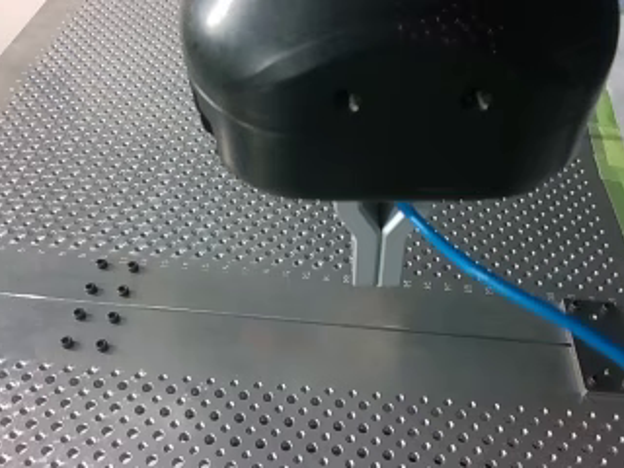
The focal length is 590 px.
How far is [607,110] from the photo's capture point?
798mm

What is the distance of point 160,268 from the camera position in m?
0.584

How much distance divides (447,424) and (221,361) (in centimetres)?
19.8

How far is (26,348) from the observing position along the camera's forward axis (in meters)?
0.517

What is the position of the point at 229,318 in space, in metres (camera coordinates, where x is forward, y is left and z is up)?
(0.544, 0.076, -0.078)

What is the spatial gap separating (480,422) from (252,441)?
0.611 ft

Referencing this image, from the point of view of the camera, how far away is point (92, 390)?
0.490 meters

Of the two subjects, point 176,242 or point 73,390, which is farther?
point 176,242

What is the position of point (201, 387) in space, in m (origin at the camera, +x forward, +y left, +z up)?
(0.496, 0.092, -0.128)

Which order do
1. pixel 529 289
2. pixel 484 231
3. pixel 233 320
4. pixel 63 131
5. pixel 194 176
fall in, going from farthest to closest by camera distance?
pixel 63 131
pixel 194 176
pixel 484 231
pixel 529 289
pixel 233 320

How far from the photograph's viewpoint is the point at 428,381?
505 millimetres

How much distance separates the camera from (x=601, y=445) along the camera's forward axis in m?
0.469

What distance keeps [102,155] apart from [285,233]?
9.67 inches

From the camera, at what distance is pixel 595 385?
499 millimetres

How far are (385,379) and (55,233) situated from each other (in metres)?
0.362

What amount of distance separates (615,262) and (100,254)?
1.718 ft

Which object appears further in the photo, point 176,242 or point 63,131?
point 63,131

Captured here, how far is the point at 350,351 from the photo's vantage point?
0.523 m

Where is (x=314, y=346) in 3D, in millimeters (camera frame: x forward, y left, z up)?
(527, -3, -100)

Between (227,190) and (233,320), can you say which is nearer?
(233,320)

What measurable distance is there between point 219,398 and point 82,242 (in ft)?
0.756

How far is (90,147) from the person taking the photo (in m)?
0.710

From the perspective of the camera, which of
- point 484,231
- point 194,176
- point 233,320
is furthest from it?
point 194,176
